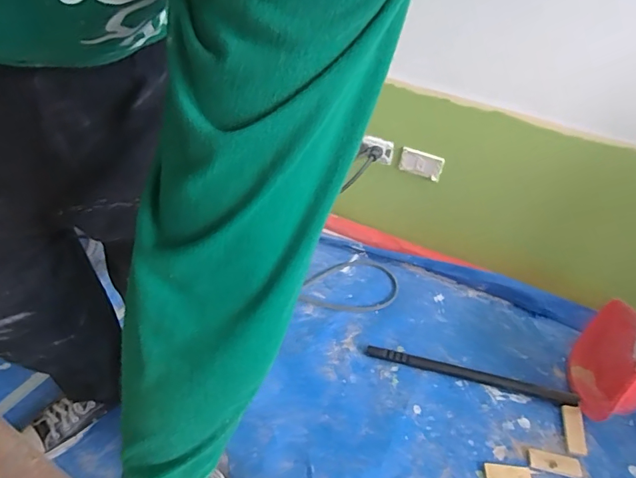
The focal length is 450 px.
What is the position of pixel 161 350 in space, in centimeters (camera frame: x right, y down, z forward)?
(-9.7, 6.9, 27.7)

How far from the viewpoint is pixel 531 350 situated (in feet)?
3.912

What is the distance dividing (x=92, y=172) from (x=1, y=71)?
0.422ft

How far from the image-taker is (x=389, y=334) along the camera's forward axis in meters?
1.212

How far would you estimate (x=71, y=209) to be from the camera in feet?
1.679

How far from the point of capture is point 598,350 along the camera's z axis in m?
1.074

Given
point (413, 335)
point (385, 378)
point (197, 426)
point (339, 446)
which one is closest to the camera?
point (197, 426)

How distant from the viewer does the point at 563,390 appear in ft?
3.572

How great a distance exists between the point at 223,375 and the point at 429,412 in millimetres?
883

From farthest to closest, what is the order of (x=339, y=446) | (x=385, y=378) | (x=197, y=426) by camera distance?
(x=385, y=378)
(x=339, y=446)
(x=197, y=426)

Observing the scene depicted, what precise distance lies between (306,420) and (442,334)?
17.79 inches

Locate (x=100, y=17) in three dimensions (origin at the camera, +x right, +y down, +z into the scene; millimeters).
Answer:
(-117, -119, 251)

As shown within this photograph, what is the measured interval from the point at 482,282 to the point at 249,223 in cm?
125.6

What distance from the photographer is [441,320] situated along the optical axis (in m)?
1.268

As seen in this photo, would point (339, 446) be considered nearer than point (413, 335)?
Yes

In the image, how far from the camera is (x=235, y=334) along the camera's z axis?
26.4 cm

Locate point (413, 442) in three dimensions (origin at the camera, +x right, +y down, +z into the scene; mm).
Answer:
(208, 446, 975)

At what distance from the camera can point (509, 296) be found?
132.7 centimetres

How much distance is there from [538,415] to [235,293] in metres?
1.028

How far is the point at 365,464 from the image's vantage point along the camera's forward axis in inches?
36.37

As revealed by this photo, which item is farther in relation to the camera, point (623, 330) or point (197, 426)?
point (623, 330)

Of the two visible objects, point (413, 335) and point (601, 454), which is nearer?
point (601, 454)

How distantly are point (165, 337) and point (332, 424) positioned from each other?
818mm
